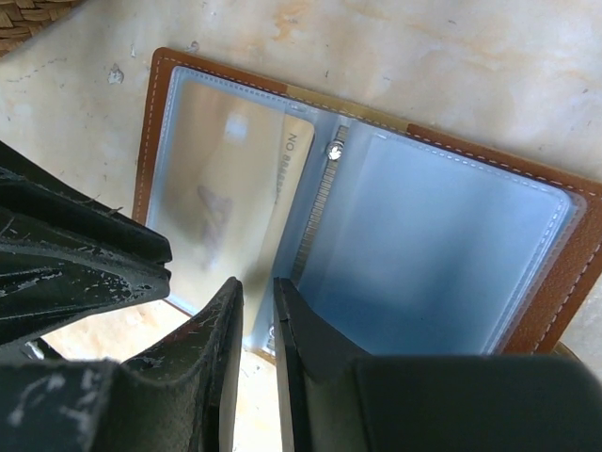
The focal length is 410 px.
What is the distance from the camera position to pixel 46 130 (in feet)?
0.64

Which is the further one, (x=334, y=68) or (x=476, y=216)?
(x=334, y=68)

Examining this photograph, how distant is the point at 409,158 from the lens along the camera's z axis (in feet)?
0.39

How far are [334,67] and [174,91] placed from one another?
0.06m

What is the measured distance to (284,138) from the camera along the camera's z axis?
132mm

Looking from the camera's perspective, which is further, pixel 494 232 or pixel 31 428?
pixel 494 232

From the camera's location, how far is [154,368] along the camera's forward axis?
2.71 inches

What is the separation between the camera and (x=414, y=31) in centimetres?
12.3

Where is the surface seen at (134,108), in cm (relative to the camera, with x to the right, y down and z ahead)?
(-7.2, -5.1, 17.1)

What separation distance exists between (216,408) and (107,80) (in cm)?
15.9

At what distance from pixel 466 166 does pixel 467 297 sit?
0.04m

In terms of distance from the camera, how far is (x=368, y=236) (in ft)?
0.42

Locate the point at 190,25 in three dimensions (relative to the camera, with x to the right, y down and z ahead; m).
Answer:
(-0.042, -0.076, 0.152)

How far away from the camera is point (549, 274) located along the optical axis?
0.365 ft

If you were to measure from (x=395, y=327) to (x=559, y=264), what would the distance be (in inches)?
1.83

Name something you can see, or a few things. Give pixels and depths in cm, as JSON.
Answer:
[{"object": "gold-tan credit card", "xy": [214, 188], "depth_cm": 14.7}]

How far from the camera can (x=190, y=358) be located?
0.252ft
